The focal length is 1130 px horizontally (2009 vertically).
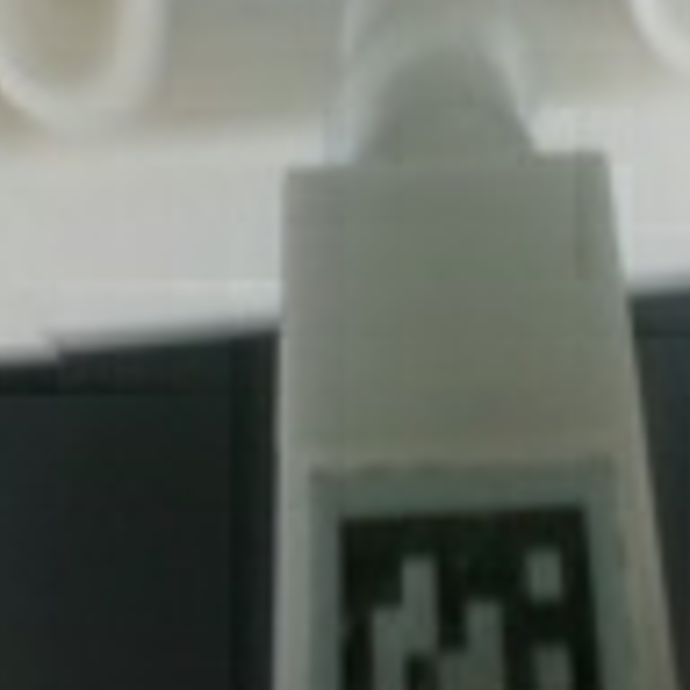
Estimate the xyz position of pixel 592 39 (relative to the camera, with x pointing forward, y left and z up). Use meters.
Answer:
(0.214, -0.047, 0.033)

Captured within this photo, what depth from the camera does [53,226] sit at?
21.9 cm

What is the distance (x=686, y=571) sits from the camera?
302 millimetres

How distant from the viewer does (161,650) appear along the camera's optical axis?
0.308 metres

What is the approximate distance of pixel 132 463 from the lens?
0.923ft

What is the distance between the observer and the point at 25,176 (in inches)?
8.45

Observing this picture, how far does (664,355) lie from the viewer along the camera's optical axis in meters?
0.272

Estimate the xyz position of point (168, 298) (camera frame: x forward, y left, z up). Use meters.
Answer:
(0.224, 0.034, 0.005)

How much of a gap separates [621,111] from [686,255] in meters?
0.025

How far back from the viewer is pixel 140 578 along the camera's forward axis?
29.8cm

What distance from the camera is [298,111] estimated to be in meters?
0.212

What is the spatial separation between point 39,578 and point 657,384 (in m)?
0.159

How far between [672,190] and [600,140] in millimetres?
16

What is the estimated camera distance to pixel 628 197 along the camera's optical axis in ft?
0.713

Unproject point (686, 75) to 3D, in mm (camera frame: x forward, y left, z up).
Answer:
(208, -63, 28)
